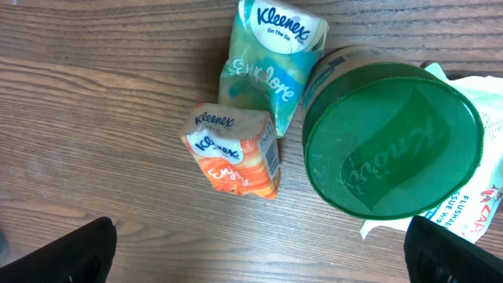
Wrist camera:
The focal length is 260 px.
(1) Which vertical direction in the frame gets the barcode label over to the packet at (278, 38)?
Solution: Up
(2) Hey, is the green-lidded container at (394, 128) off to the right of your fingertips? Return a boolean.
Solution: True
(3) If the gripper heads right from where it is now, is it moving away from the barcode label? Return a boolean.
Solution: False
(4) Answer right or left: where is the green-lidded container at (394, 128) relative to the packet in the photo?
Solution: Right
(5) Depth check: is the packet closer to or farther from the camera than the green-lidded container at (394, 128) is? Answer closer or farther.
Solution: Farther
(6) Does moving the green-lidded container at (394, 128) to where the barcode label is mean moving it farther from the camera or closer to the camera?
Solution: Farther
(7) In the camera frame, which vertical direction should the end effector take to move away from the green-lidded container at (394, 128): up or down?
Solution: Down
